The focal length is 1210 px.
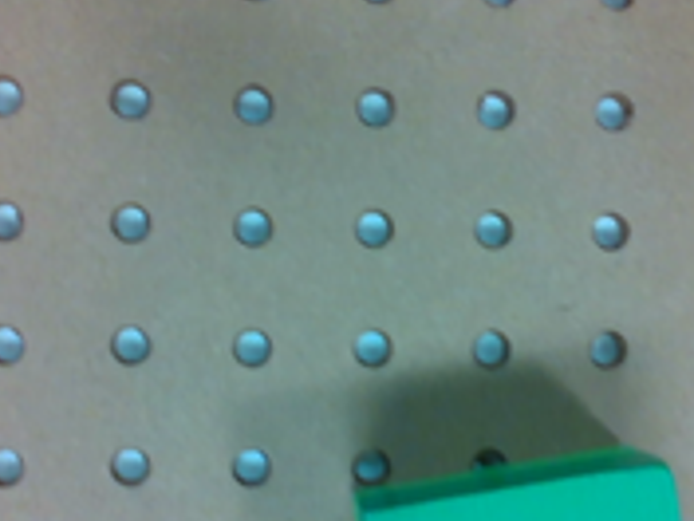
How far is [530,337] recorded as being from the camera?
0.250 meters

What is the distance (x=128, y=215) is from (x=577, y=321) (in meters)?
0.095

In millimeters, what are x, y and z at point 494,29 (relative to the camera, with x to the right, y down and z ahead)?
(30, -47, 252)

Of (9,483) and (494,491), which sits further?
(9,483)

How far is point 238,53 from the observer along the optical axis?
24.8 centimetres

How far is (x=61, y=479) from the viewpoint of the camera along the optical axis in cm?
24.3

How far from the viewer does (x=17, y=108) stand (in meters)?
0.246

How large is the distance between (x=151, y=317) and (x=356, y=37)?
0.231 ft

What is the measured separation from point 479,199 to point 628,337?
0.043m

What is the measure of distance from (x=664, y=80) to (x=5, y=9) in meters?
0.134

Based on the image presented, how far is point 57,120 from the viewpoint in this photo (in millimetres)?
245

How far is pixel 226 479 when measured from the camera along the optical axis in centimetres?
24.5

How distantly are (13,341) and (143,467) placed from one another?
0.119 ft

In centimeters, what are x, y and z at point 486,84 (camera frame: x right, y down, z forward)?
(2.9, -3.6, 25.1)

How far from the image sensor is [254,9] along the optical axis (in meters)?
0.248

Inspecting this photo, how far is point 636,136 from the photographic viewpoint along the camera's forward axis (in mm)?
253

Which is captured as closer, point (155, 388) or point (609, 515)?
point (609, 515)

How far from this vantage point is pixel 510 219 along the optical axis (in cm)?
25.1

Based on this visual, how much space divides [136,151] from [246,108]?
0.079ft

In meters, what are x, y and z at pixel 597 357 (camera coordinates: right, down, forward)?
(0.053, 0.020, 0.254)
